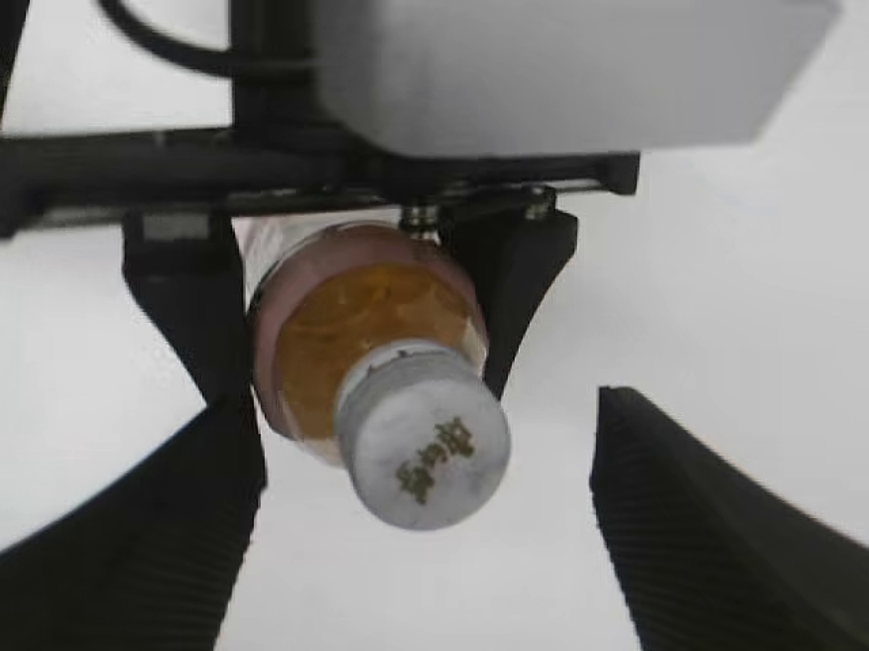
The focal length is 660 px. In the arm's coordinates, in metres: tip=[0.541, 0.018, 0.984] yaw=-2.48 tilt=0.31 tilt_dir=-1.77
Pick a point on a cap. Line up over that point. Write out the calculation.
Cap: at (422, 452)
Where the gripper would land: (431, 440)
Error right in the image ≈ -0.004 m
Error up in the image ≈ 0.004 m
Image right, in the arm's axes = (cos(yaw), sin(yaw)) = (cos(-2.48), sin(-2.48)) = (-0.789, -0.614)
Image up, in the arm's axes = (-sin(yaw), cos(yaw)) = (0.614, -0.789)
Move = error right × image right + error up × image up = -0.004 × (-0.789, -0.614) + 0.004 × (0.614, -0.789) = (0.006, -0.001) m
Target = tip + move = (0.541, 0.018) + (0.006, -0.001) = (0.547, 0.017) m
Length of the move = √(0.006² + (-0.001)²) = 0.006 m
Lined up before the move (within 0.02 m)? 0.006 < 0.02, so yes
